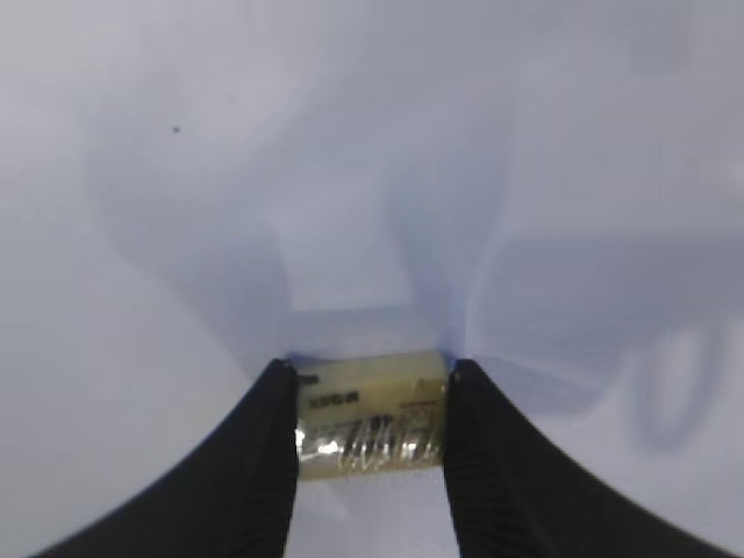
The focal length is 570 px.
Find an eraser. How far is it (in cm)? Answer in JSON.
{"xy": [370, 429], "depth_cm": 11.4}
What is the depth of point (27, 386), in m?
0.118
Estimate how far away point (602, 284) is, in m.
0.120
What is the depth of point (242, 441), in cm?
8.5
